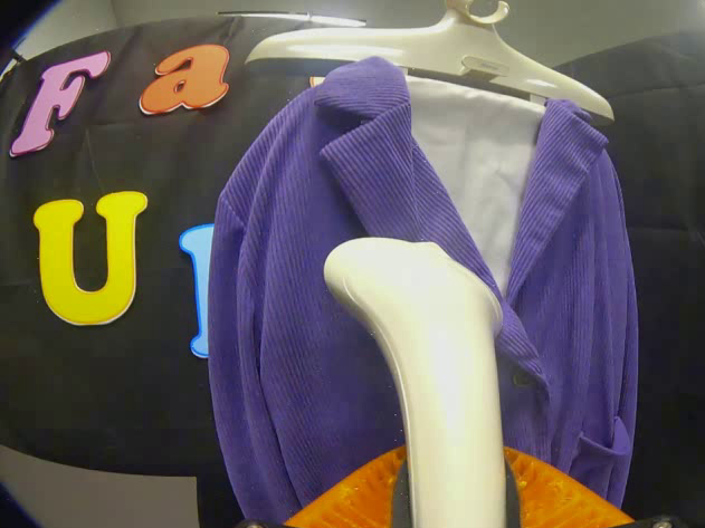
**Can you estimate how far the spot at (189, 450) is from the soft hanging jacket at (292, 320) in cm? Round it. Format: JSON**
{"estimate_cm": 74}

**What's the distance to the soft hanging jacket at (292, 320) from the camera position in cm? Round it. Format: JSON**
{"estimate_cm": 23}

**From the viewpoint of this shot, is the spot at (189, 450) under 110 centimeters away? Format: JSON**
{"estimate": true}

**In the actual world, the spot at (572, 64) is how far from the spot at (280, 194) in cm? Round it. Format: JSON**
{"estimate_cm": 123}

